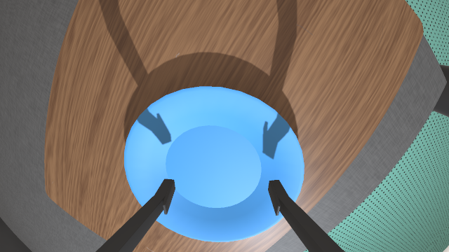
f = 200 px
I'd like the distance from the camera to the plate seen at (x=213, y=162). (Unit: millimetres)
The depth is 174 mm.
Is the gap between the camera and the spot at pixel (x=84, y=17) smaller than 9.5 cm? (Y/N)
N
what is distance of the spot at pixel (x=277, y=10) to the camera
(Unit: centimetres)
Estimated at 13.4 cm.
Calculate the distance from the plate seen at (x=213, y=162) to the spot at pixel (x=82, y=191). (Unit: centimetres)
Just about 18.7 cm.
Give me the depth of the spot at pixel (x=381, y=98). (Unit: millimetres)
That's 149 mm.
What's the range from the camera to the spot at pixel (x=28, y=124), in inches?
Depth: 7.3 in.
